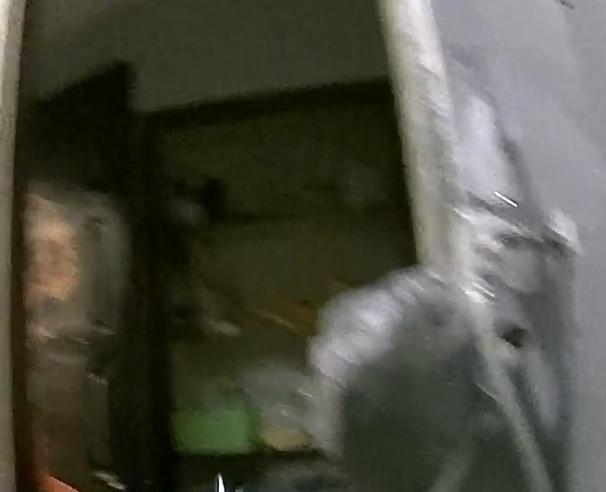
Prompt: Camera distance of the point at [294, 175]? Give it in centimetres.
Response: 232.9 cm or so.

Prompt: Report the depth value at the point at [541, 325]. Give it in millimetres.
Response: About 814 mm.

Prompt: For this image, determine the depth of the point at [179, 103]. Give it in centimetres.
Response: That's 238.4 cm.

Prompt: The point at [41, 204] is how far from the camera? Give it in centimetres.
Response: 190.7 cm, roughly.

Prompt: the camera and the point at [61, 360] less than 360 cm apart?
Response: Yes

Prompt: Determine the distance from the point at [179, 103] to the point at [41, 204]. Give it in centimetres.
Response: Approximately 70.2 cm.

